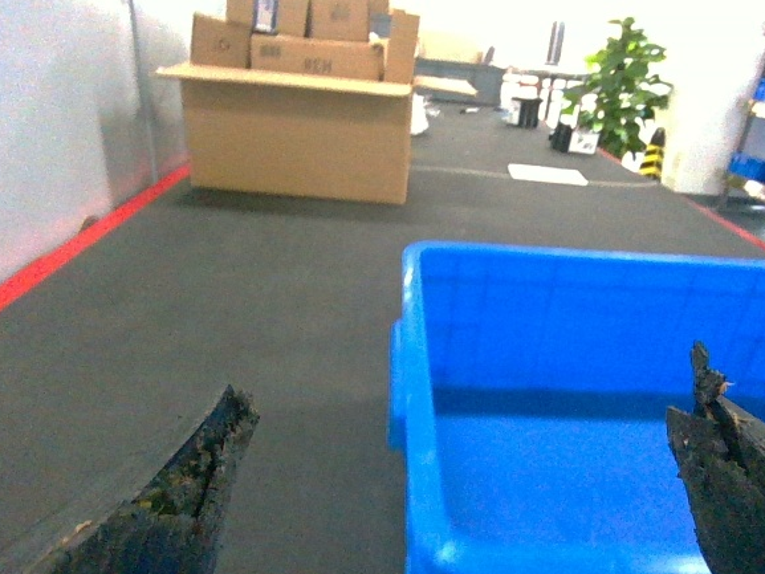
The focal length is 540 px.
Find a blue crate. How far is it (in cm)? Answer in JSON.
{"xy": [540, 361], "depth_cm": 55.2}
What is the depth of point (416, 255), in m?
0.466
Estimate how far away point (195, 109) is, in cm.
104.8
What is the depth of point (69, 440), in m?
0.476
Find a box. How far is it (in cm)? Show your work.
Pixel: (281, 53)
Endpoints: (251, 51), (382, 62)
Apparent size = sqrt((382 - 251)^2 + (62 - 51)^2) = 131 px
Physical size: about 25.7 cm
Distance = focal length * physical size / apparent size = 540 * 25.7 / 131 = 105.9 cm
